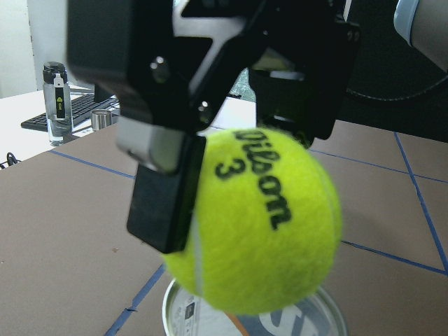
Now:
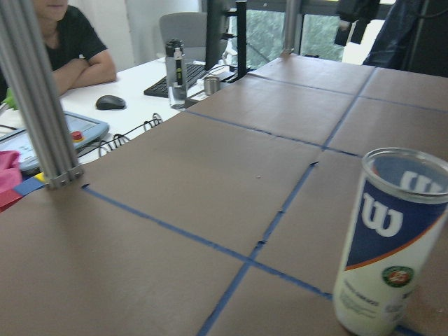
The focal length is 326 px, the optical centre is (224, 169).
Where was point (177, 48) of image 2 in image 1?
[57, 74]
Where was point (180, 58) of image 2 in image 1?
[62, 86]
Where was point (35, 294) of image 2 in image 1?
out of view
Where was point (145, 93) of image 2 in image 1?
[22, 125]
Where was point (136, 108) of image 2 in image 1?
[1, 142]
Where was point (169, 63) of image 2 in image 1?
[48, 91]
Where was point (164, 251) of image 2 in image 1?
out of view
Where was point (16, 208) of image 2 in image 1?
out of view
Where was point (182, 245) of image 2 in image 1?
out of view
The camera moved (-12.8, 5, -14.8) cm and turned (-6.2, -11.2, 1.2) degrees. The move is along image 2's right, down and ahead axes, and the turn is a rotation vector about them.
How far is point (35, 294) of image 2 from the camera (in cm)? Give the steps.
Match in image 1: out of view, so can't triangulate
Depth by eye ≈ 41.0 cm
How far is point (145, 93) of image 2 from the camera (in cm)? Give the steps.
Match in image 1: (22, 125)
Lens distortion: small
Without the rotation = (22, 125) rotated by (6.2, 11.2, -1.2) degrees = (98, 98)
Disparity in x = 98 - 145 = -47 px
Pixels from centre = 98 - 224 = -126 px
Depth = (focal length * move right - pixels from centre * move ahead) / disparity = (326 * (-12.8) - (-126) * (-14.8)) / (-47) = (-4172.8 - 1864.8) / (-47) = -6037.6 / (-47) = 128.5 cm
